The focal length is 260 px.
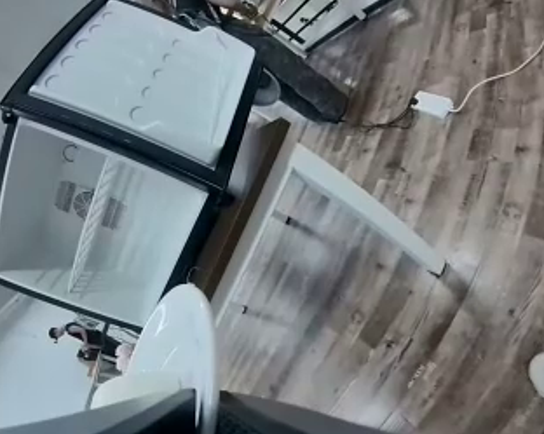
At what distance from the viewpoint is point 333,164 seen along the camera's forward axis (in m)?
1.695

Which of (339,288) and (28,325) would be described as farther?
(28,325)

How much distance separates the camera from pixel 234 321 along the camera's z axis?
1843 mm

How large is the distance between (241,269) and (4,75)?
5.604 meters

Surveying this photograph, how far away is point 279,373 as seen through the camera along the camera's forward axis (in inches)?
48.33

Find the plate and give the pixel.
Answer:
(175,368)

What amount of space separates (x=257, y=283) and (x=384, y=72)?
1.639 metres

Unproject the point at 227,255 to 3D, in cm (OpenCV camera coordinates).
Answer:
(-8.3, 7.2, 49.2)

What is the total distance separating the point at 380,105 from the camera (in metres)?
1.548

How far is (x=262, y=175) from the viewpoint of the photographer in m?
0.503

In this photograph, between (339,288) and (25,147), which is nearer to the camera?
(25,147)

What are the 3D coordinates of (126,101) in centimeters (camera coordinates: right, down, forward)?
(-26.2, -22.9, 44.3)

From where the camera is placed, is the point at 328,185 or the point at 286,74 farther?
the point at 286,74

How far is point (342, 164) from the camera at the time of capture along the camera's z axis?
5.339 ft

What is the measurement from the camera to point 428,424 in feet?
2.054

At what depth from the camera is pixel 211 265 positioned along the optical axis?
19.31 inches

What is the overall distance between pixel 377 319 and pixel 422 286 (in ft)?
0.703

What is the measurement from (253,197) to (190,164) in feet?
0.435
